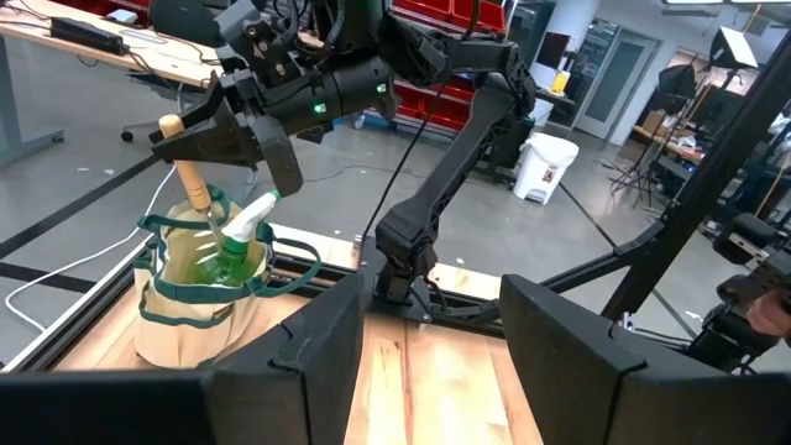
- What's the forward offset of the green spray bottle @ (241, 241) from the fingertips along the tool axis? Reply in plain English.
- The gripper's remaining advance to be level with the green spray bottle @ (241, 241) is 34.7 cm.
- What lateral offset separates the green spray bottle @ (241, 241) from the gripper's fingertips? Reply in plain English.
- The sideways correction needed to align the end effector with the green spray bottle @ (241, 241) is 20.0 cm to the left.
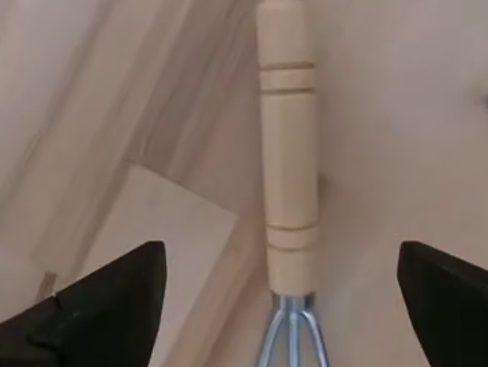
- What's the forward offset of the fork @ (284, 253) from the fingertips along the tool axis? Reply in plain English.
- The gripper's remaining advance to be level with the fork @ (284, 253) is 3.2 cm.
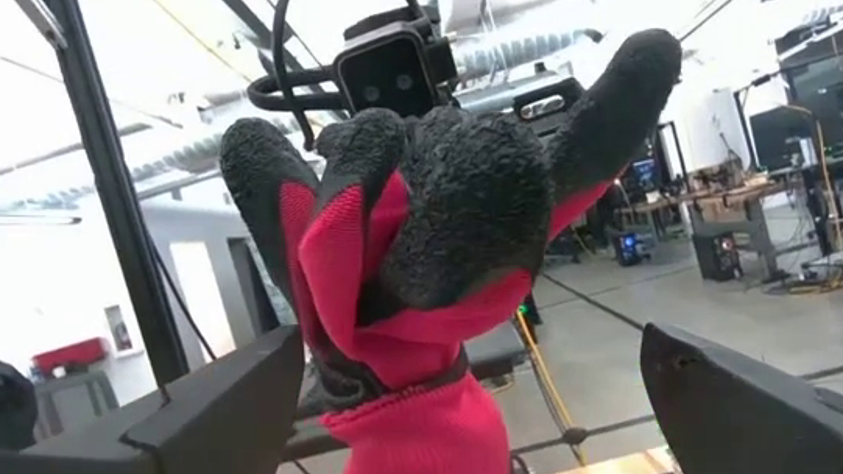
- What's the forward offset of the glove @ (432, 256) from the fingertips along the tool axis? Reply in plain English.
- The gripper's remaining advance to be level with the glove @ (432, 256) is 0.9 cm.
